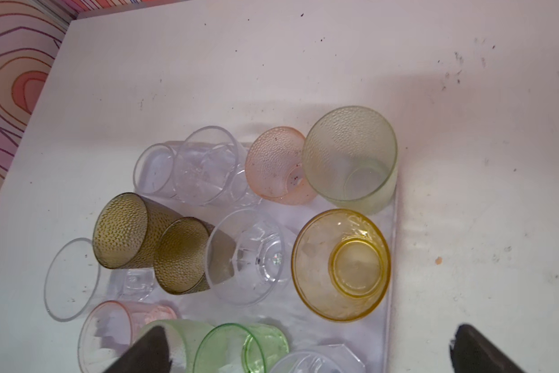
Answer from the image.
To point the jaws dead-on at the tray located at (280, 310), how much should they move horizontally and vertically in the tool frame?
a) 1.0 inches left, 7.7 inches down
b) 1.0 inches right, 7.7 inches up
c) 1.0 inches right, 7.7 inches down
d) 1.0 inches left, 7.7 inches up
a) 1.0 inches left, 7.7 inches down
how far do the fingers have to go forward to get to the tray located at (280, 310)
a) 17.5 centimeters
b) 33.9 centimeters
a) 17.5 centimeters
